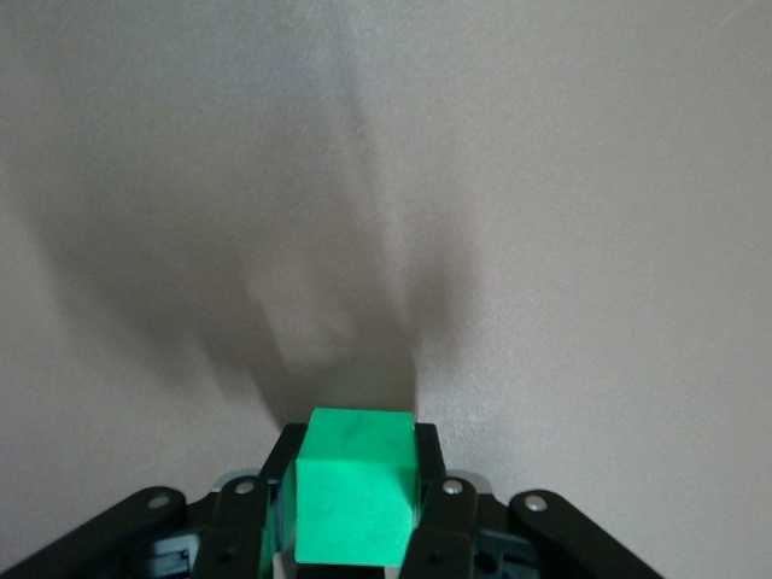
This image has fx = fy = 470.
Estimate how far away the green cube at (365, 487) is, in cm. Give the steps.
Actual size ≈ 3.4 cm
Endpoints: (295, 485), (419, 489)
Size in the image = √((419 - 295)² + (489 - 485)²) = 124 px
Depth = focal length · actual size / size in the image = 470 · 3.4 / 124 = 12.9 cm
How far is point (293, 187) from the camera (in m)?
0.149
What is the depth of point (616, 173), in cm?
15.1
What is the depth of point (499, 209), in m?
0.153
